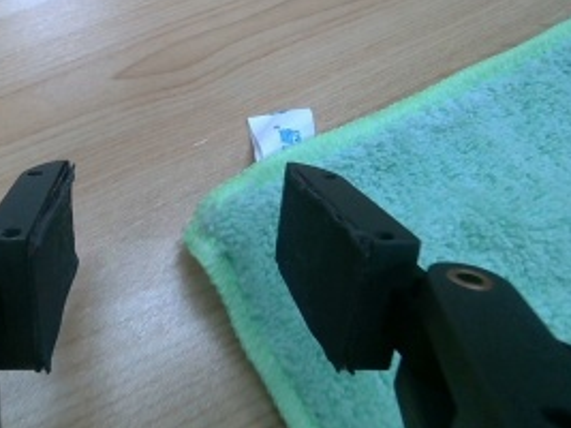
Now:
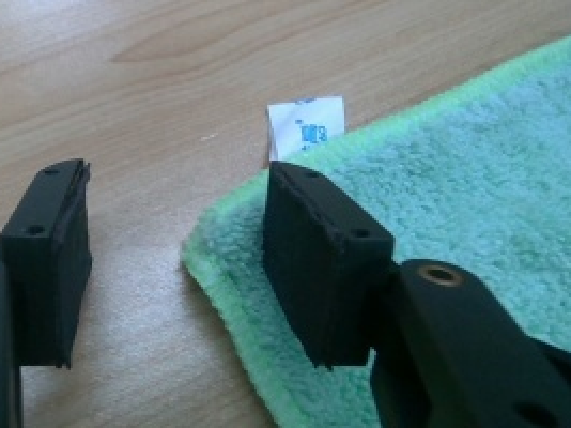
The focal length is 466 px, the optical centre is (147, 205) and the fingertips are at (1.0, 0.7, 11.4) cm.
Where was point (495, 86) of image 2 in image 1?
[450, 92]
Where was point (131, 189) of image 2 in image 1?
[133, 189]
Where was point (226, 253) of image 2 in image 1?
[224, 236]
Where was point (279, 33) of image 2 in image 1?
[260, 50]
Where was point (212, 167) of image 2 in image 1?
[204, 169]
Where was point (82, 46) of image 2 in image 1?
[87, 65]
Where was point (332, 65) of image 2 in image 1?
[308, 77]
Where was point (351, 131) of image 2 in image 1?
[326, 132]
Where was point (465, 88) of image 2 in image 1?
[424, 94]
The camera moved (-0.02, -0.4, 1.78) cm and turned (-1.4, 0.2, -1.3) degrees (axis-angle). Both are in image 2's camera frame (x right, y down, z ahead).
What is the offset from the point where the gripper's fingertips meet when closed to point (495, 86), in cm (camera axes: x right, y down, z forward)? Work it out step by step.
Match in image 1: (450, 92)
Lens distortion: small
Corrected for the turn = (450, 92) rotated by (1.4, -0.2, 1.3) degrees = (452, 87)
Parallax in x = 452 − 495 = -43 px
Pixels from centre = 452 − 147 = 305 px
Depth = (focal length × move right − pixels from centre × move ahead) ÷ parallax = (466 × (-0.02) − 305 × 1.78) ÷ (-43) = (-9.32 − 542.9) ÷ (-43) = -552.22 ÷ (-43) = 12.8 cm
Right of the camera = (x − centre x) × depth ÷ focal length = (495 − 147) × 12.8 ÷ 466 = 9.6 cm
Down from the camera = (y − centre y) × depth ÷ focal length = (86 − 205) × 12.8 ÷ 466 = -3.3 cm
From the fingertips = (right, down, depth) − fingertips = (9.6, -3.3, 12.8) − (1.0, 0.7, 11.4) = (8.6, -4.0, 1.4) cm
Would the fingertips close on that exact spot? no
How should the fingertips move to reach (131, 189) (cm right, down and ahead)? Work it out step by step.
Match in image 1: (133, 189)
Lens distortion: small
Corrected for the turn = (133, 189) rotated by (1.4, -0.2, 1.3) degrees = (132, 177)
Parallax in y = 177 − 189 = -12 px
Pixels from centre = 177 − 205 = -28 px
Depth = (focal length × move down − pixels from centre × move ahead) ÷ parallax = (466 × (-0.4) − (-28) × 1.78) ÷ (-12) = (-186.4 − (-49.84)) ÷ (-12) = -136.56 ÷ (-12) = 11.4 cm
Right of the camera = (x − centre x) × depth ÷ focal length = (131 − 147) × 11.4 ÷ 466 = -0.4 cm
Down from the camera = (y − centre y) × depth ÷ focal length = (189 − 205) × 11.4 ÷ 466 = -0.4 cm
From the fingertips = (right, down, depth) − fingertips = (-0.4, -0.4, 11.4) − (1.0, 0.7, 11.4) = (-1.4, -1.1, 0.0) cm
Would the fingertips close on that exact spot? maybe
